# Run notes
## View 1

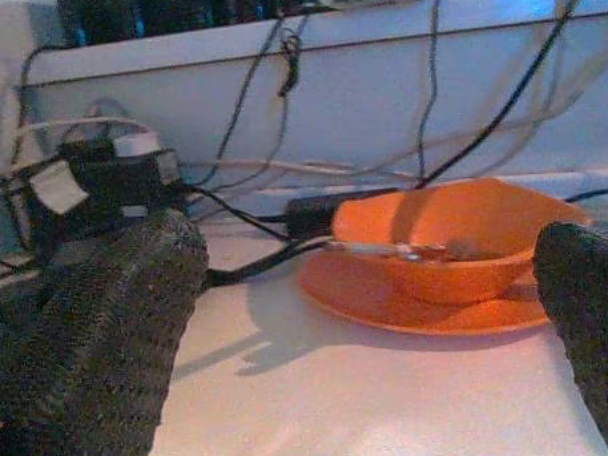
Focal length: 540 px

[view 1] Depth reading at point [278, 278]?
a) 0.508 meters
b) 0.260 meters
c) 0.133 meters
a
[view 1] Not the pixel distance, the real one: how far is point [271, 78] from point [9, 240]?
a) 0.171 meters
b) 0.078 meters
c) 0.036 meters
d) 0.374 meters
d
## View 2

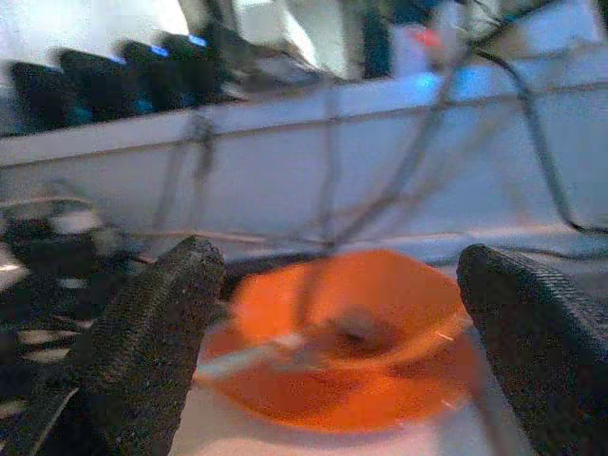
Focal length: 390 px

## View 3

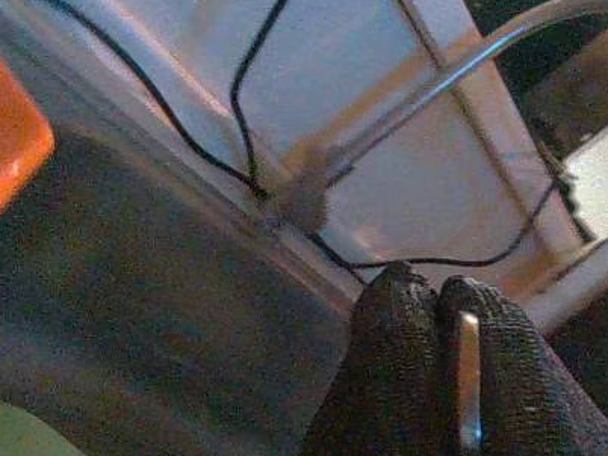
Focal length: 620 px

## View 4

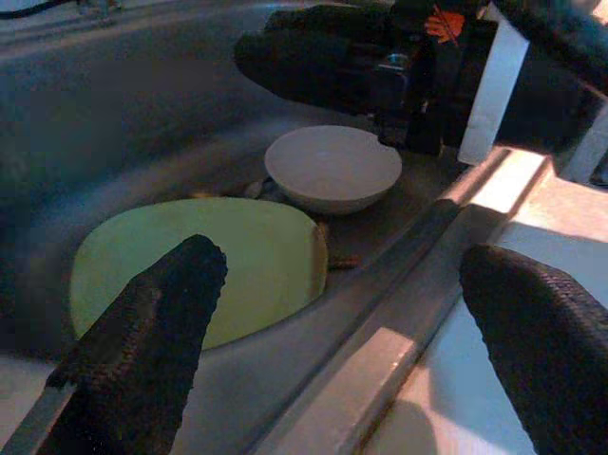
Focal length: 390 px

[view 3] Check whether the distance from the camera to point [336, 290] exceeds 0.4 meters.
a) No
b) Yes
b
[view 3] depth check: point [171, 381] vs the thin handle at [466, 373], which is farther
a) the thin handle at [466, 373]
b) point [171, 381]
b
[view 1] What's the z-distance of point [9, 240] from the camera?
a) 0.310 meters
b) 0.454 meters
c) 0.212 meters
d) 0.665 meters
d
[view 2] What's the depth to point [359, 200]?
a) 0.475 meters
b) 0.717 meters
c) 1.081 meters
a
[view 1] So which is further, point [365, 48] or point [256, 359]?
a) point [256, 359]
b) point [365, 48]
b
